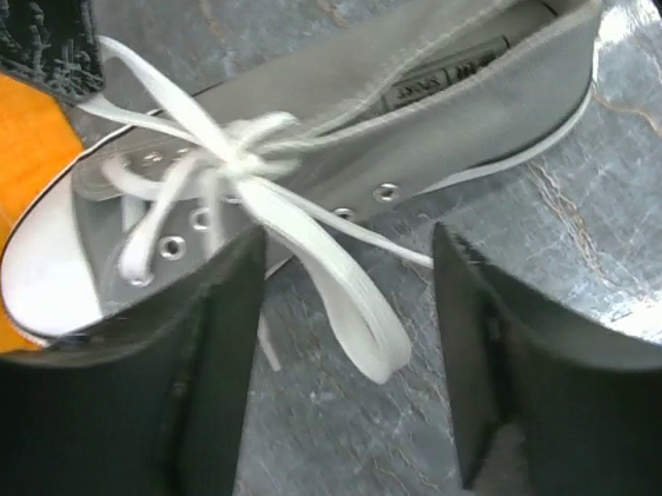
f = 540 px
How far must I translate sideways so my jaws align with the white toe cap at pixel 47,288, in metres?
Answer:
That's 0.118 metres to the left.
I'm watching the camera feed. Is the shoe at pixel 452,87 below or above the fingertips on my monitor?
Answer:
In the photo, the shoe at pixel 452,87 is above the fingertips.
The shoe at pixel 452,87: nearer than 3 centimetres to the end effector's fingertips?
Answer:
No
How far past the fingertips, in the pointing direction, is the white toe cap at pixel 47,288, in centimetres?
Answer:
About 1.8 centimetres, forward only.
